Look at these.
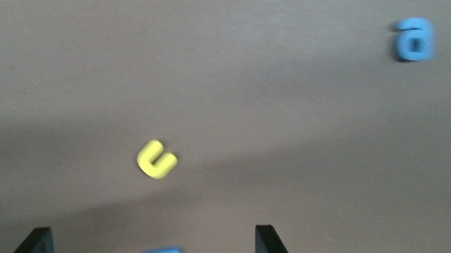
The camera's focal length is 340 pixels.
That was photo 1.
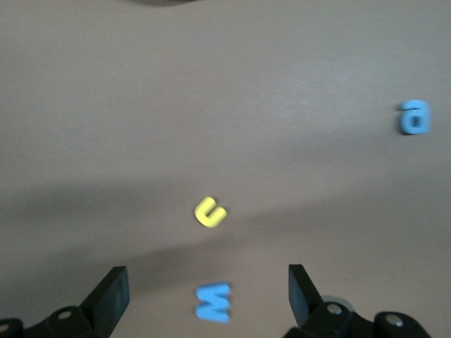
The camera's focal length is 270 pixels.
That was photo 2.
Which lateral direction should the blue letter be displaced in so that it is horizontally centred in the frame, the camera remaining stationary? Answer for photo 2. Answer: left
